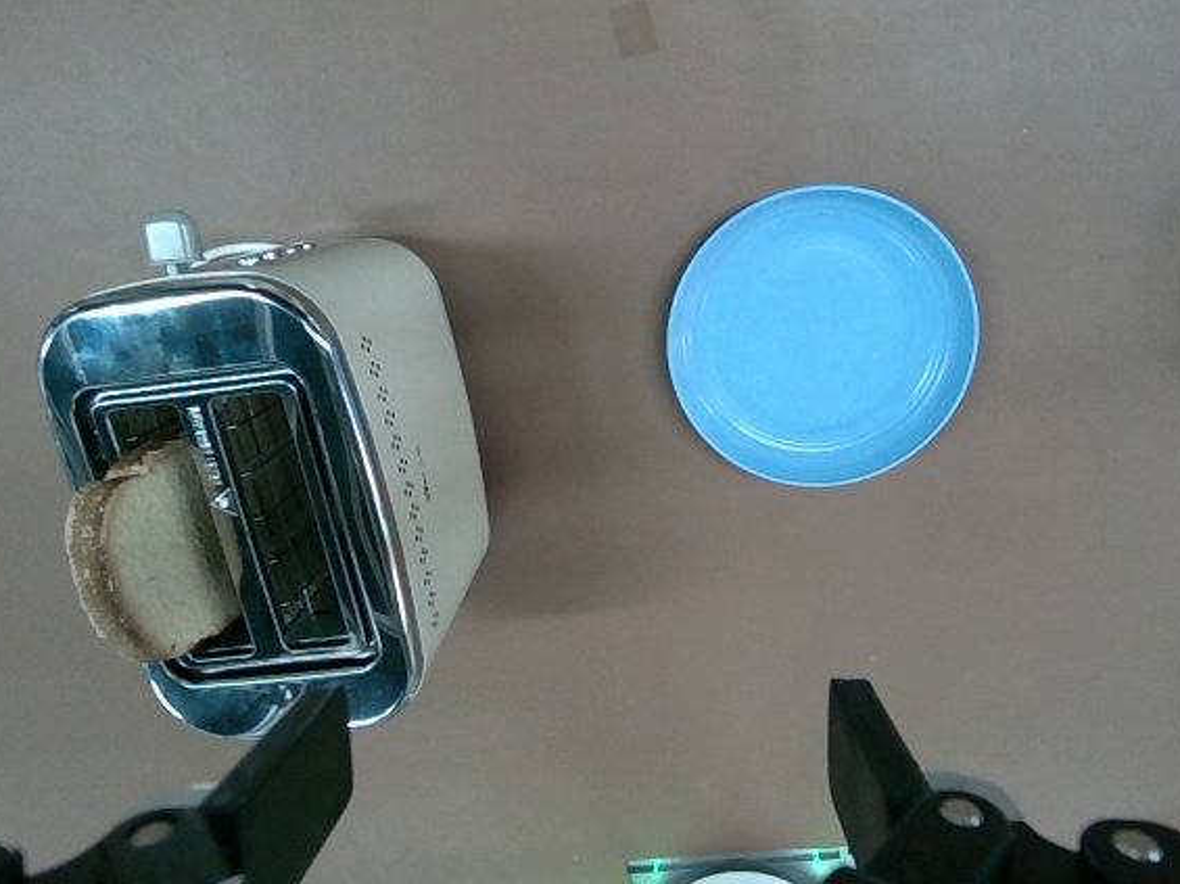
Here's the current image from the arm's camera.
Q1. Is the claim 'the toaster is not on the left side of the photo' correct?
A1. no

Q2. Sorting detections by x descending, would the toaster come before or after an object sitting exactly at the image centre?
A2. after

